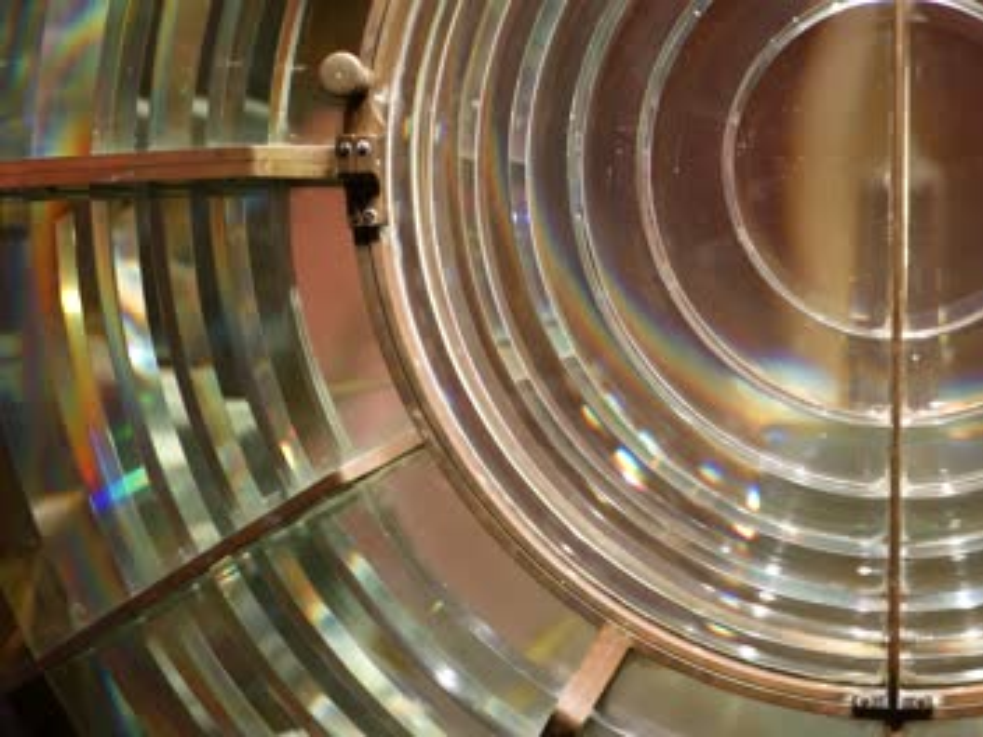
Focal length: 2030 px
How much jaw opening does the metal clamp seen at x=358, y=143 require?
~0.023 m
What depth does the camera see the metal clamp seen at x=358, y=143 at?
~0.979 m
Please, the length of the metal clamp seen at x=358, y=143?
~0.094 m
